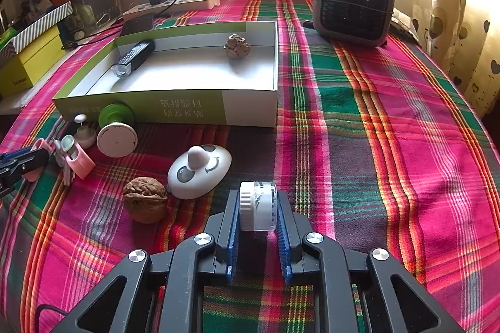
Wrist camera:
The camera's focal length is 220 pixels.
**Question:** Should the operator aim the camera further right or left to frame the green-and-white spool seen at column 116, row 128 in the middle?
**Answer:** Left

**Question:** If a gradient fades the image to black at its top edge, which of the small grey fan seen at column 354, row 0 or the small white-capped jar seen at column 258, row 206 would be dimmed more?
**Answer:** The small grey fan

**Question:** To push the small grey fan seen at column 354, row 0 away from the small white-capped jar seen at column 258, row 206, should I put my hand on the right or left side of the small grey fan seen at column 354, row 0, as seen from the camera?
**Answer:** Left

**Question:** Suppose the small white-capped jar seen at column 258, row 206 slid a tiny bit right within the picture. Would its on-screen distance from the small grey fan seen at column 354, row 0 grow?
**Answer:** No

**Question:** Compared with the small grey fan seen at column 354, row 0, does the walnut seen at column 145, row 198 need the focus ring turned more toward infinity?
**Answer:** No

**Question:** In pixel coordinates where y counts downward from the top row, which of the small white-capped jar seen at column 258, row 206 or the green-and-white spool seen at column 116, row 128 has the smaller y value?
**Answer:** The green-and-white spool

